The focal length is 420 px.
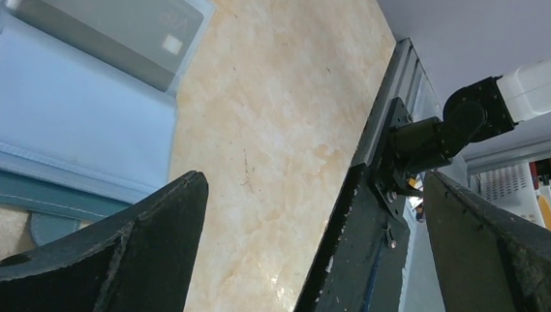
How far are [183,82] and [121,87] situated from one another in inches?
2.17

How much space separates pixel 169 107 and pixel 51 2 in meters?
0.078

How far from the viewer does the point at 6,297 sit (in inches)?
2.28

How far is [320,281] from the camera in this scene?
1.128 feet

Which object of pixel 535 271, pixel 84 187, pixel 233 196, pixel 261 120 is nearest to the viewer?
pixel 535 271

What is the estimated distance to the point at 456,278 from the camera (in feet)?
0.367

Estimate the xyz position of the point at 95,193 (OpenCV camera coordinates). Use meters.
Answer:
(-0.082, 0.017, 0.201)

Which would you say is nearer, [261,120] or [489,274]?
[489,274]

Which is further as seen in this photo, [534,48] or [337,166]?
[534,48]

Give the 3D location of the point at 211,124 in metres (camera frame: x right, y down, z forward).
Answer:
(-0.043, -0.022, 0.287)

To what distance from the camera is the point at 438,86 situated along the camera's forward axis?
787 mm

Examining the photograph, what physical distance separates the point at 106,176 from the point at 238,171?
106 millimetres

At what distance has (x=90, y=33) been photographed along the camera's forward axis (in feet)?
0.708

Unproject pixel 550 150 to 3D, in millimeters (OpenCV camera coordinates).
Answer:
(552, -9, 791)

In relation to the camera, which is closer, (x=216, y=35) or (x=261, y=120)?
(x=216, y=35)

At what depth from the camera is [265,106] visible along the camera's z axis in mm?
342

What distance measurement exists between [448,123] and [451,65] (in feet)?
1.168

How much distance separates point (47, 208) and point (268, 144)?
0.572ft

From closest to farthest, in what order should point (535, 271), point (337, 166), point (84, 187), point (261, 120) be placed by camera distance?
point (535, 271) → point (84, 187) → point (261, 120) → point (337, 166)

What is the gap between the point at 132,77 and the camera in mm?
237

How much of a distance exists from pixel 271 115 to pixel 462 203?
24.8cm

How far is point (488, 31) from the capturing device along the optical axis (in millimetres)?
692

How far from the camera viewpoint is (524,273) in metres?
0.075
